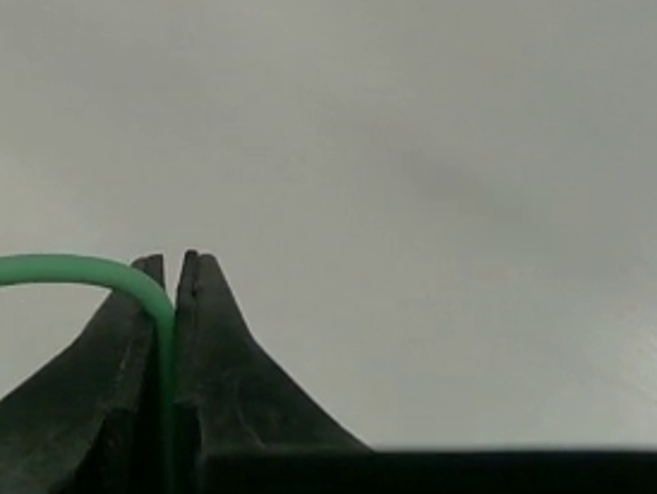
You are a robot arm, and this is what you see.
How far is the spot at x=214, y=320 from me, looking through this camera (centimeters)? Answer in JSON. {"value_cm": 11.3}
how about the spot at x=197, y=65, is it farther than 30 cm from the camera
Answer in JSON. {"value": true}
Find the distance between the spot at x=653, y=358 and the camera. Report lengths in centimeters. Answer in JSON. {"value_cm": 41.7}
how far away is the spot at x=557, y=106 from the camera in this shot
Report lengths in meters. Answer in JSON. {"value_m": 0.455}
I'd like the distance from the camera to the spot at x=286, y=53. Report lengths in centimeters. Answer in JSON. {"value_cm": 49.5}
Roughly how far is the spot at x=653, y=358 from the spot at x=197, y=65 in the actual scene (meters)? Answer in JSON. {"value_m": 0.264}
